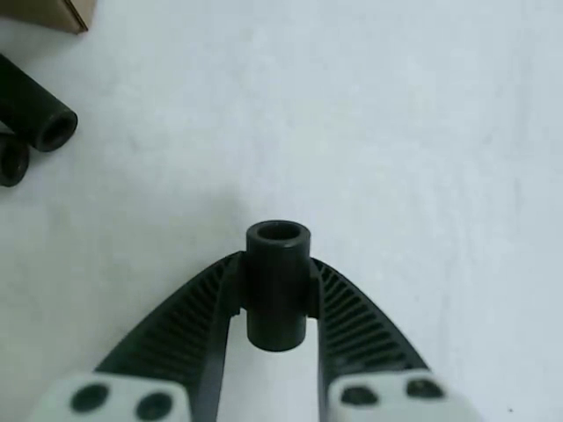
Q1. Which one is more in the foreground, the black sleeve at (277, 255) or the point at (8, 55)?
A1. black sleeve at (277, 255)

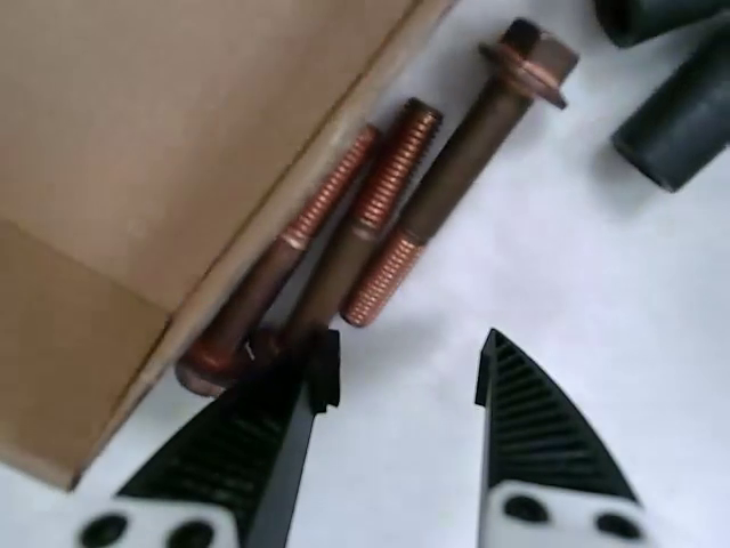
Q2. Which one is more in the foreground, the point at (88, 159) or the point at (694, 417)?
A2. point at (88, 159)

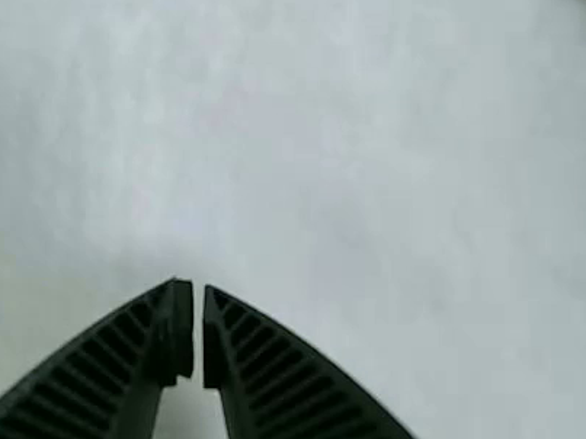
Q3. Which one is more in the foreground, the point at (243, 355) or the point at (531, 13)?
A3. point at (243, 355)

